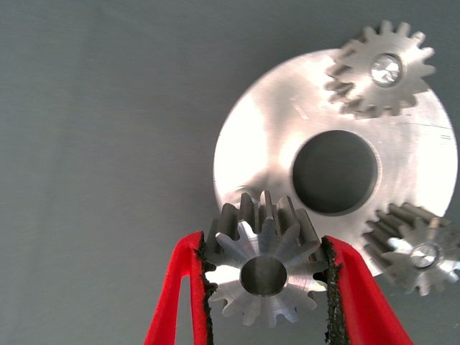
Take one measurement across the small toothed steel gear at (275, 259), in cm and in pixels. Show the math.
True span: about 3.7 cm
Endpoints: (208, 258), (325, 260)
Span in the image = sqrt((325 - 208)^2 + (260 - 258)^2) = 117 px
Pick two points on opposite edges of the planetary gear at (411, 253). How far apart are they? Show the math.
True span: about 4.1 cm
Endpoints: (400, 286), (427, 211)
Span in the image = sqrt((427 - 400)^2 + (286 - 211)^2) = 80 px
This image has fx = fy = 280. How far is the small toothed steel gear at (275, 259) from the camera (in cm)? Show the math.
Depth = focal length * true span / span in the image = 280 * 3.7 / 117 = 8.9 cm
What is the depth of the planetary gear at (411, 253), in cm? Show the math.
Depth = focal length * true span / span in the image = 280 * 4.1 / 80 = 14.3 cm
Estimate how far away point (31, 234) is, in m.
0.178
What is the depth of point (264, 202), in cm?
10.6
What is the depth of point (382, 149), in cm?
15.3
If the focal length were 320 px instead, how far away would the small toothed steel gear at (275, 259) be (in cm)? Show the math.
Depth = focal length * true span / span in the image = 320 * 3.7 / 117 = 10.1 cm
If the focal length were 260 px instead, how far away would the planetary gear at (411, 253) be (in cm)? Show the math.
Depth = focal length * true span / span in the image = 260 * 4.1 / 80 = 13.3 cm
